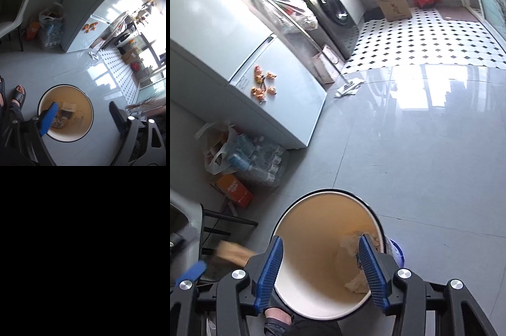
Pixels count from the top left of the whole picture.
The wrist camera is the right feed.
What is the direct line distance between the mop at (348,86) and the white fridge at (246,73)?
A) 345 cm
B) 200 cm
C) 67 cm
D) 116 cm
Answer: C)
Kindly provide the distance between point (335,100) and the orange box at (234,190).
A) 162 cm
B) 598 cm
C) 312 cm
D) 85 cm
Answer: D)
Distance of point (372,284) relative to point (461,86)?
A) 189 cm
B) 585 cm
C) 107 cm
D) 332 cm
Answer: C)
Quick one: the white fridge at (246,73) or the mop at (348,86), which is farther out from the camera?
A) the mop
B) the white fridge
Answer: A)
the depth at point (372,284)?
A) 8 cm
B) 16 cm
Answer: A)
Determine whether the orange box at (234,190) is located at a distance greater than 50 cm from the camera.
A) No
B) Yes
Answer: B)
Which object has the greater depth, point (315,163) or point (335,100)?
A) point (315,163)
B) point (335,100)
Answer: B)
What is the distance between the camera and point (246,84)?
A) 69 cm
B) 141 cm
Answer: A)
